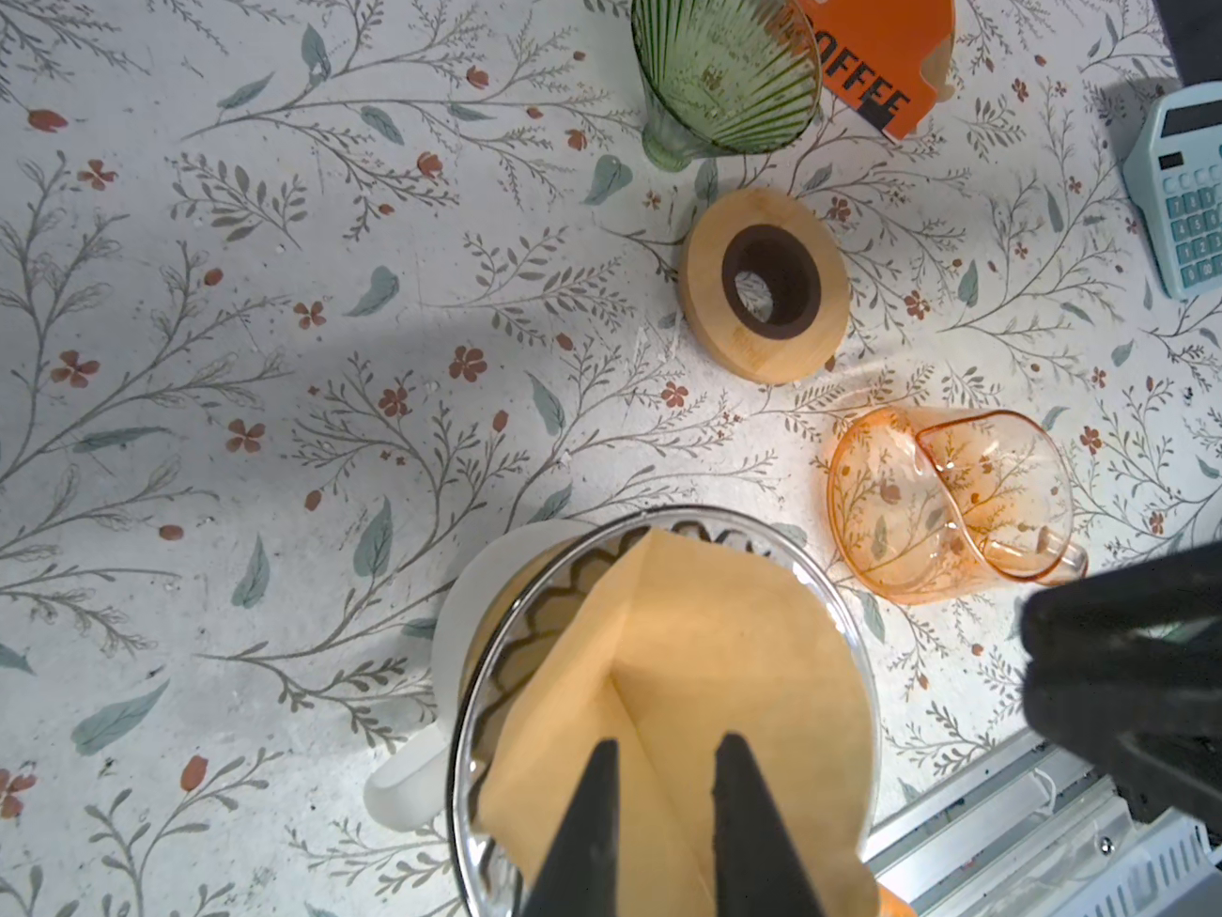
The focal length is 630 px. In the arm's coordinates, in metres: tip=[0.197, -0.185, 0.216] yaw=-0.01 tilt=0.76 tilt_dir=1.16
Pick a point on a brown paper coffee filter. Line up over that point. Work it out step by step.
Brown paper coffee filter: pixel (688, 673)
Where the gripper would land: (497, 638)
Error right in the image ≈ 0.042 m
Error up in the image ≈ 0.000 m
Image right, in the arm's axes = (cos(yaw), sin(yaw)) = (cos(-0.01), sin(-0.01)) = (1.000, -0.010)
Image up, in the arm's axes = (-sin(yaw), cos(yaw)) = (0.010, 1.000)
Move = error right * image right + error up * image up = 0.042 * (1.000, -0.010) + 0.000 * (0.010, 1.000) = (0.042, 0.000) m
Goal = tip + move = (0.197, -0.185) + (0.042, 0.000) = (0.239, -0.185) m
Distance to move = sqrt(0.042^2 + 0.000^2) = 0.042 m
Lined up to begin with (within 0.02 m)? 0.042 >= 0.02, so no
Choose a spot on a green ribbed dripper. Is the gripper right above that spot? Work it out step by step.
Green ribbed dripper: pixel (726, 46)
Where the gripper would land: (497, 638)
Error right in the image ≈ 0.092 m
Error up in the image ≈ 0.271 m
Image right, in the arm's axes = (cos(yaw), sin(yaw)) = (cos(-0.01), sin(-0.01)) = (1.000, -0.010)
Image up, in the arm's axes = (-sin(yaw), cos(yaw)) = (0.010, 1.000)
Move = error right * image right + error up * image up = 0.092 * (1.000, -0.010) + 0.271 * (0.010, 1.000) = (0.095, 0.270) m
Goal = tip + move = (0.197, -0.185) + (0.095, 0.270) = (0.292, 0.085) m
Distance to move = sqrt(0.095^2 + 0.270^2) = 0.286 m
Lined up (within 0.02 m)? 0.286 >= 0.02, so no
